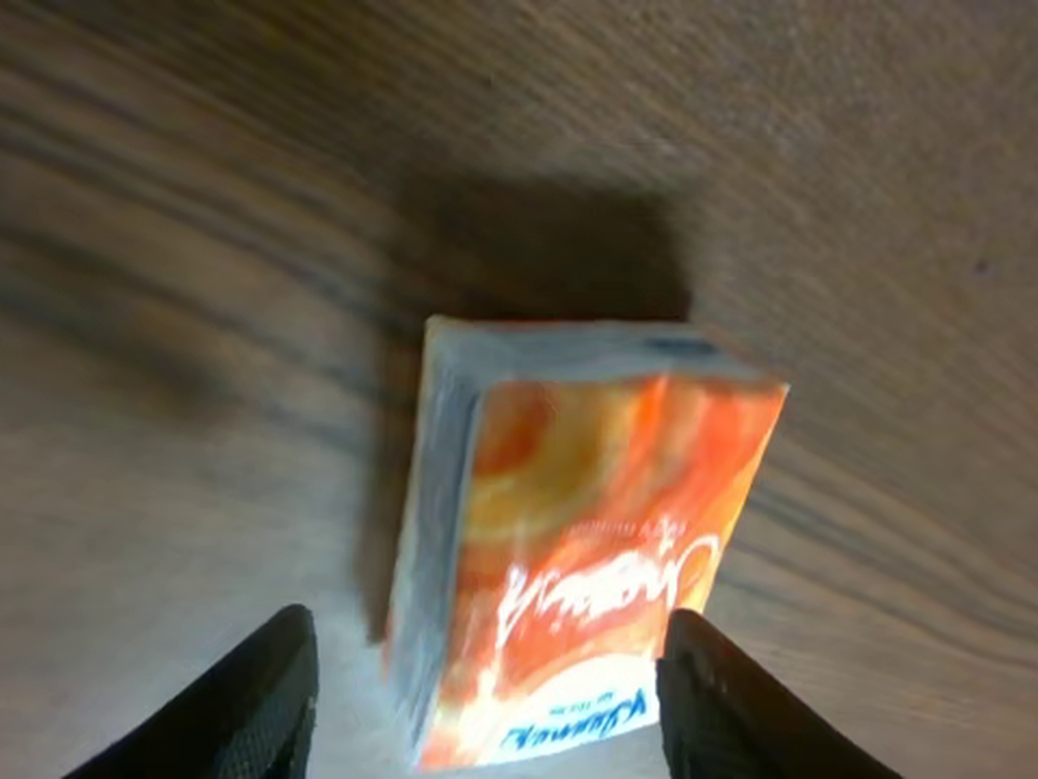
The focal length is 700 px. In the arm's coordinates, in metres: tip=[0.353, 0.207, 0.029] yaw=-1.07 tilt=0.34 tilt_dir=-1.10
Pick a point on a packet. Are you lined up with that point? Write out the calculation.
Packet: pixel (600, 420)
Going straight down, the gripper lands at: (477, 632)
Offset right in the image ~ 0.017 m
Offset up in the image ~ 0.029 m
Image right, in the arm's axes = (cos(yaw), sin(yaw)) = (cos(-1.07), sin(-1.07)) = (0.480, -0.877)
Image up, in the arm's axes = (-sin(yaw), cos(yaw)) = (0.877, 0.480)
Move = offset right * image right + offset up * image up = 0.017 * (0.480, -0.877) + 0.029 * (0.877, 0.480) = (0.034, -0.001) m
New position = tip + move = (0.353, 0.207) + (0.034, -0.001) = (0.387, 0.206) m
Length of the move = sqrt(0.034**2 + (-0.001)**2) = 0.034 m
Lined up (within 0.02 m)? 0.034 >= 0.02, so no
